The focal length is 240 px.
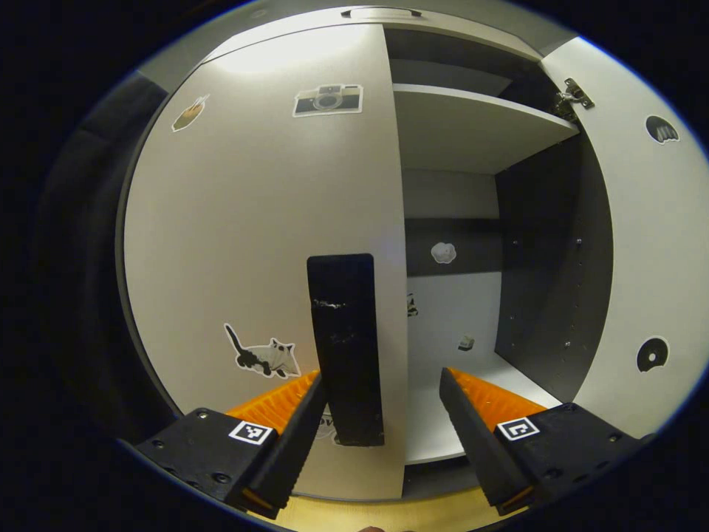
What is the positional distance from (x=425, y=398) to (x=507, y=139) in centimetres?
47.3

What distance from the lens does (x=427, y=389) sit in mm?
352

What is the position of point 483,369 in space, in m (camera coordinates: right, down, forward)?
(0.249, 0.233, 0.374)

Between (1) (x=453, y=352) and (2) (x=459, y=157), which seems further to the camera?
(1) (x=453, y=352)

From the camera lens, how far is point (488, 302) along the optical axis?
42.8cm

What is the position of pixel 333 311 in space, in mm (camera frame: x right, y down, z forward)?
(-9, 22, 100)

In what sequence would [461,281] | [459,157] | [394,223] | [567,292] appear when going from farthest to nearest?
[461,281]
[459,157]
[567,292]
[394,223]

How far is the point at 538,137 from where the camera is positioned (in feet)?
0.644

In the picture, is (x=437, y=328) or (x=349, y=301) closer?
(x=349, y=301)

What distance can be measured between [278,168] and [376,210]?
70 mm

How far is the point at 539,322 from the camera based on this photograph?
286 mm

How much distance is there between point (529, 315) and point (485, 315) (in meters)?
0.120

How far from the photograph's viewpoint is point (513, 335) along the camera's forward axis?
364 mm

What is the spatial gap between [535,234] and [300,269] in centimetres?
36.4

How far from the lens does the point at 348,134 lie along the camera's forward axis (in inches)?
5.01

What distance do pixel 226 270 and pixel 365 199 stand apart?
102 mm

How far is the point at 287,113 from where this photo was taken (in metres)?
0.129

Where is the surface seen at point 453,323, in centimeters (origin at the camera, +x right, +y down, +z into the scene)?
(20.0, 13.4, 44.0)

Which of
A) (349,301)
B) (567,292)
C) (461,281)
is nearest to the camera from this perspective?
(349,301)

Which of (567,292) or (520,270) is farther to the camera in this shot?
(520,270)

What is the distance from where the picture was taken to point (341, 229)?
0.132 meters

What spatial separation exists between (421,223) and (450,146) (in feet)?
0.591

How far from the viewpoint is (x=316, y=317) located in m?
0.101
